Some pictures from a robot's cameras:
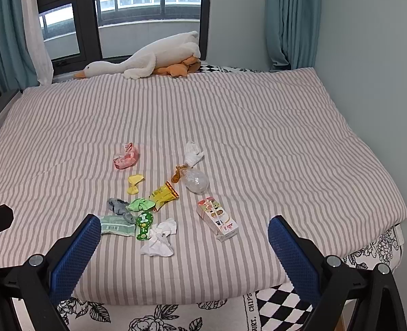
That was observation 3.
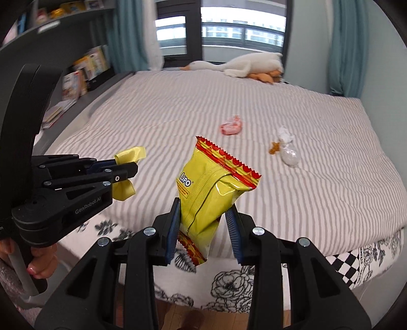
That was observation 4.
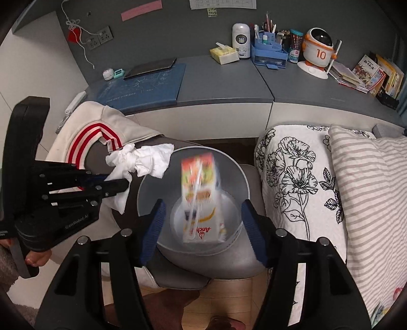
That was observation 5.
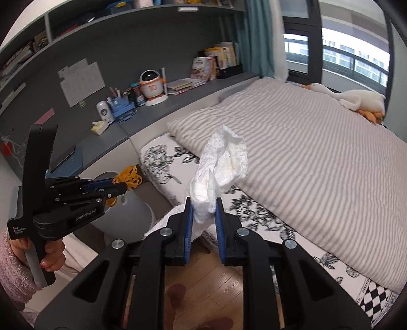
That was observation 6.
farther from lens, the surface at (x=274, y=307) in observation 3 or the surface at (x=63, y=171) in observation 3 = the surface at (x=63, y=171) in observation 3
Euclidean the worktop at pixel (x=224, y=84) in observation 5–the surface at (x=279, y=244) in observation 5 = 21 inches
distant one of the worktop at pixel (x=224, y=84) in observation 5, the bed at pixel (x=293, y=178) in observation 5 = the worktop
